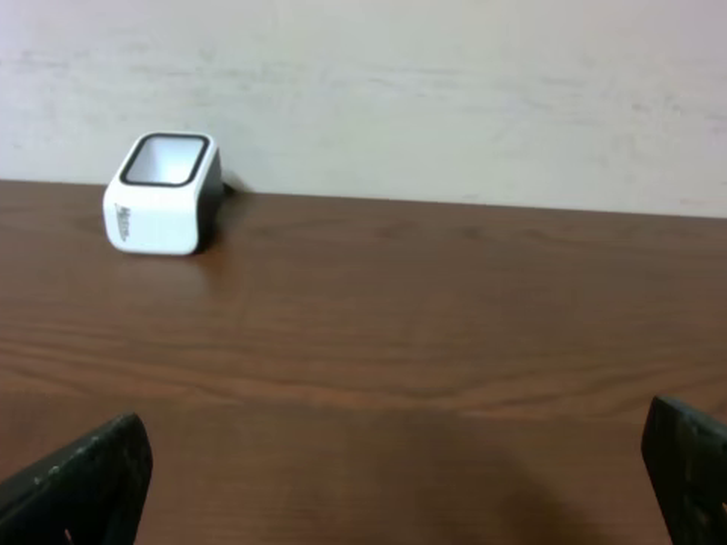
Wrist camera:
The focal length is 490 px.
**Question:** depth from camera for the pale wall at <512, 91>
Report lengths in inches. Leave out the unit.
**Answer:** 20.5

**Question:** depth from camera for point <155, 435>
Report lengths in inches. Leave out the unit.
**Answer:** 11.8

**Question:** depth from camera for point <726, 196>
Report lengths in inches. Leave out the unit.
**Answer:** 22.3

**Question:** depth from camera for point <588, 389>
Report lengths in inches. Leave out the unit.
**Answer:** 13.3

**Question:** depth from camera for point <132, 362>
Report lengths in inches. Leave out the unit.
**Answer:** 13.9

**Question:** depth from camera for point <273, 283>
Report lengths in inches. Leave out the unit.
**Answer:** 17.4

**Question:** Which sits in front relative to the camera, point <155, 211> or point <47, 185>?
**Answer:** point <155, 211>

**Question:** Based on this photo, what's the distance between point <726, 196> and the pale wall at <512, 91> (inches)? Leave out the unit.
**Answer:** 11.7

